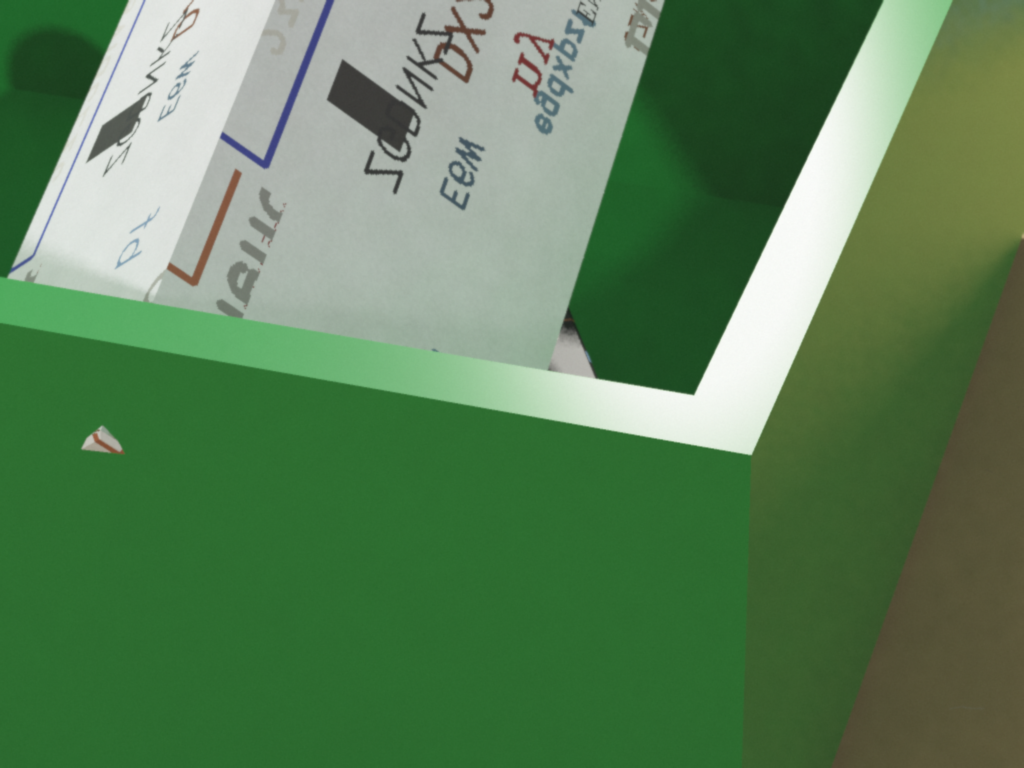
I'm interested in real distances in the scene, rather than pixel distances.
how far is it point (764, 678) to point (89, 210)
Reply in plain English. -> The distance from point (764, 678) to point (89, 210) is 15.0 cm.
Let me check the distance from point (344, 434) to point (220, 514). Reply in plain English. -> Point (344, 434) and point (220, 514) sit about 2.9 cm from each other.
I need to know: is point (344, 434) over 20 cm from the camera? -> yes
